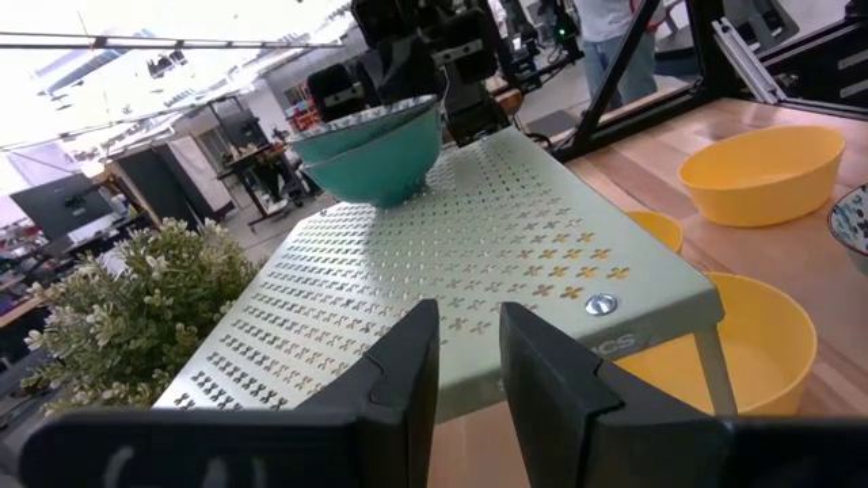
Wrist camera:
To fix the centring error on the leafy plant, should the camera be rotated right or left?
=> left
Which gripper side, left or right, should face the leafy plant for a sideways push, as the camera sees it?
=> left
